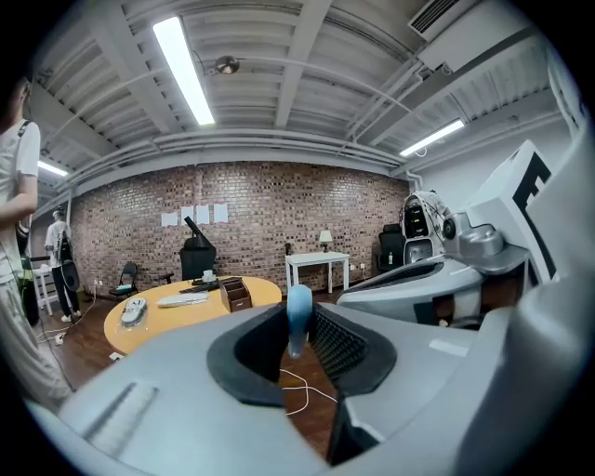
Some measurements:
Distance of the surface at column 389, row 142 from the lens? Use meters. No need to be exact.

2.6 m

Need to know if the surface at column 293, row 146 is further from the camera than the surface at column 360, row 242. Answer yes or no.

no

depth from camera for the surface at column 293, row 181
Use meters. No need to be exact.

2.4 m

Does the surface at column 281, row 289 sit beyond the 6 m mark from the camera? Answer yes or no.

no

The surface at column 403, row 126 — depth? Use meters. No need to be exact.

2.0 m

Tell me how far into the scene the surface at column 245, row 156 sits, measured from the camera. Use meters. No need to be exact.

2.2 m

